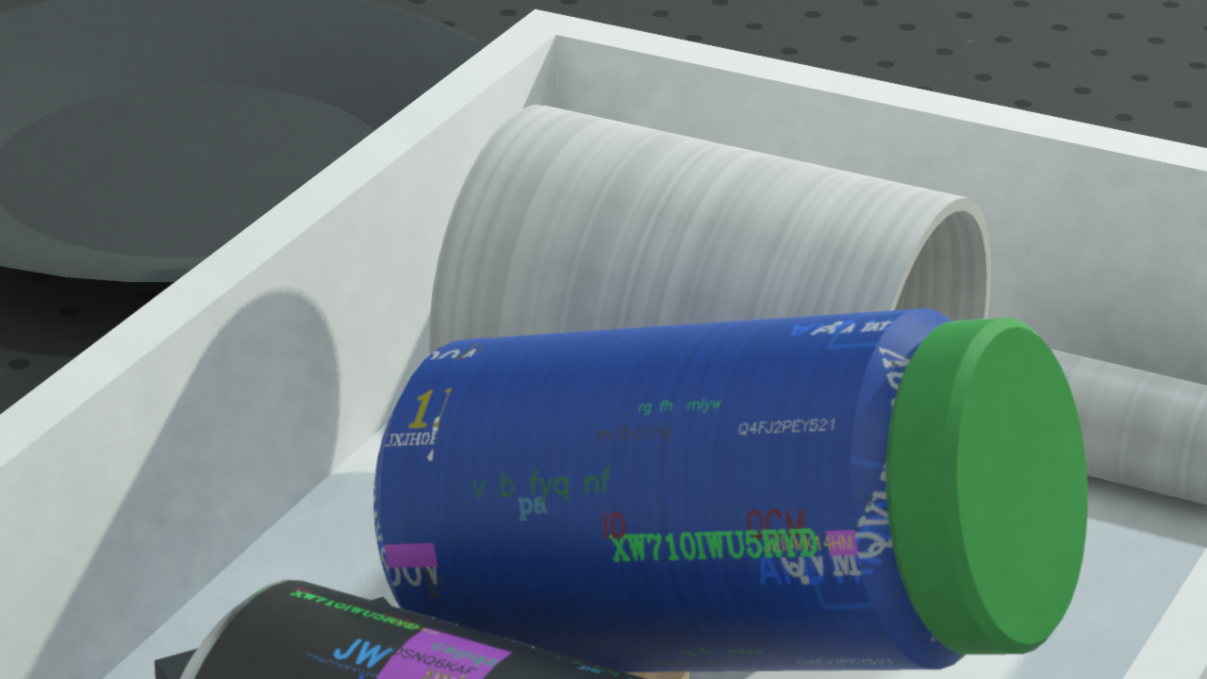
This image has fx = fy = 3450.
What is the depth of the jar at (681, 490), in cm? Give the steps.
True size ≈ 14.6 cm
Opposite edges: (373, 493), (1087, 488)
Size in pixels = sqrt((1087 - 373)^2 + (493 - 488)^2) = 714 px
Distance = focal length * true size / size in pixels = 3450 * 14.6 / 714 = 70.5 cm
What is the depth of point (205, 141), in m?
1.030
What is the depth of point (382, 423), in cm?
88.2
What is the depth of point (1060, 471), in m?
0.691
